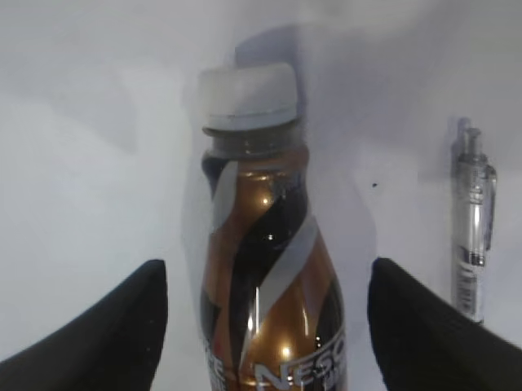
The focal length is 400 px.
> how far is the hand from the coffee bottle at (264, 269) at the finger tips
The fingertips are 10 millimeters from the coffee bottle at (264, 269).
